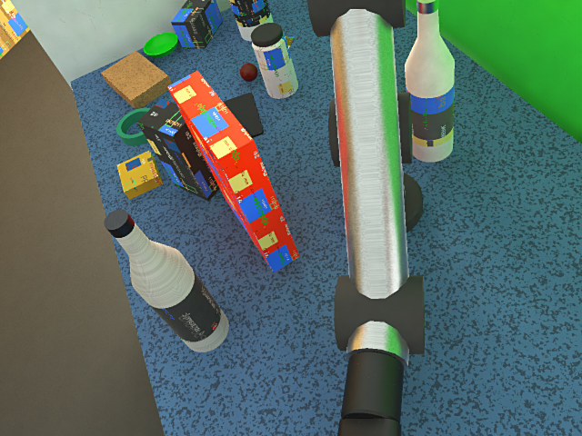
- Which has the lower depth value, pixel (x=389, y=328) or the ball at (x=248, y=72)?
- Pixel (x=389, y=328).
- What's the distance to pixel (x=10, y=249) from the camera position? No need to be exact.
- Approximately 7 ft.
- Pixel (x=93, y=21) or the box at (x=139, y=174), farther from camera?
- Pixel (x=93, y=21).
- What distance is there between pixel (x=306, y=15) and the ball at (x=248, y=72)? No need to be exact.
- Approximately 1 ft.
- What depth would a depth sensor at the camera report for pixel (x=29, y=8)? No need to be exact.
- Approximately 4 ft.
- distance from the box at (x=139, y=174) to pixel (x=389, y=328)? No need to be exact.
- Approximately 2 ft.
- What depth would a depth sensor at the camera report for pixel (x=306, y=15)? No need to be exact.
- Approximately 4 ft.
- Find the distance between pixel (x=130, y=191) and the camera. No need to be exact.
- Approximately 3 ft.
